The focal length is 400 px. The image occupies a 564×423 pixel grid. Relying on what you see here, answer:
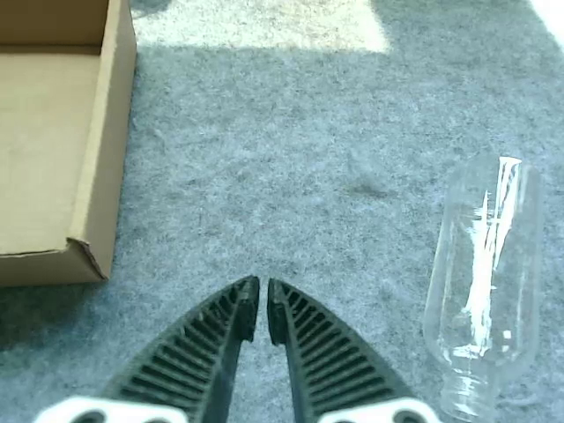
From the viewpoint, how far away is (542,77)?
27.5cm

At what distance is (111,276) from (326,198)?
10.7 centimetres

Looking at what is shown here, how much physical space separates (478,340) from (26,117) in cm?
24.6

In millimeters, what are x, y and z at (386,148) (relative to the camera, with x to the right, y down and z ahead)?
(54, -36, 227)

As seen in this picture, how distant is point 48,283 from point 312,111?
15.9cm

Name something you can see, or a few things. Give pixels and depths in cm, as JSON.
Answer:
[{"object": "lone bottle", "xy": [486, 283], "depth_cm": 19.2}, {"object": "box wall", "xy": [110, 159], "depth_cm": 17.2}]

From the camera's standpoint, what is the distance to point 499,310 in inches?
7.34

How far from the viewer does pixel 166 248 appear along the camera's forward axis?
0.597 feet

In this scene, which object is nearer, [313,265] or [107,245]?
[107,245]

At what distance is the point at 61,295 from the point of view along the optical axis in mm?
167

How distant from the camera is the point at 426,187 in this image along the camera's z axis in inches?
8.52

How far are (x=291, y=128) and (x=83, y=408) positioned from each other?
18.0cm

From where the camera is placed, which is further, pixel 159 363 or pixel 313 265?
pixel 313 265

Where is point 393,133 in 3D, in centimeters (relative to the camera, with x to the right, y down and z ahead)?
(5.9, -4.6, 23.3)

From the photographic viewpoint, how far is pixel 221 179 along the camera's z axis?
20.4 cm

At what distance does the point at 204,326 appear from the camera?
101mm

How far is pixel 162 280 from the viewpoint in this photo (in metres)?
0.175

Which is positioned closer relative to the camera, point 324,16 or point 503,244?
point 503,244
